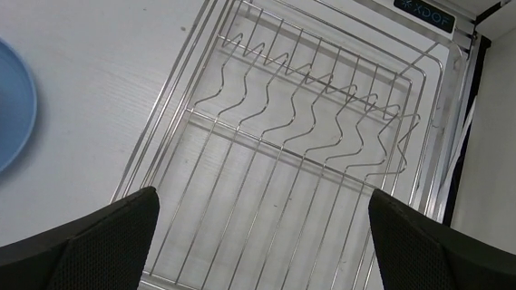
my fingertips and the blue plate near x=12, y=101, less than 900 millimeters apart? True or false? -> True
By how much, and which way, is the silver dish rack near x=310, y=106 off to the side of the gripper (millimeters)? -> Right 50 millimeters
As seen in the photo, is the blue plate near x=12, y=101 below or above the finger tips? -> Above
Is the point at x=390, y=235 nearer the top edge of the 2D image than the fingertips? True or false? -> False
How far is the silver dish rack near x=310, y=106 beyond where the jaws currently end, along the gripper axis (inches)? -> About 11.2 inches
